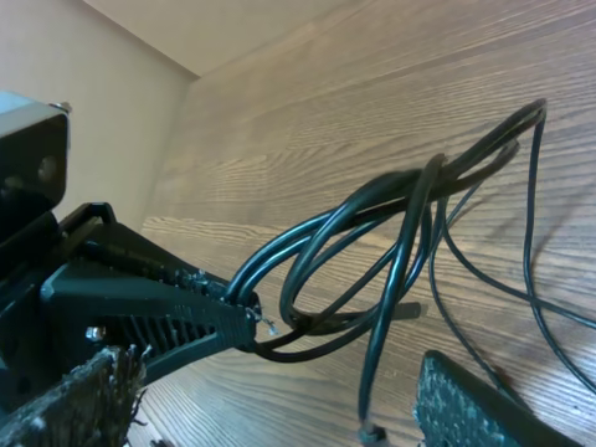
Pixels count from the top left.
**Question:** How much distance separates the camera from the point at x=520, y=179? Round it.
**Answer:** Its depth is about 0.36m.

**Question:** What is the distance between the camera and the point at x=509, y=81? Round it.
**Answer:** 0.39m, roughly.

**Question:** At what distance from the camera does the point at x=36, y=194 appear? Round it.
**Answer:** Close to 0.15m.

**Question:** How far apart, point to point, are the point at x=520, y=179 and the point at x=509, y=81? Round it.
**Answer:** Close to 0.10m.

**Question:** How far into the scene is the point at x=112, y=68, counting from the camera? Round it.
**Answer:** Close to 0.94m.

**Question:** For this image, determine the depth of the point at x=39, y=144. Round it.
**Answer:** It's 0.14m away.

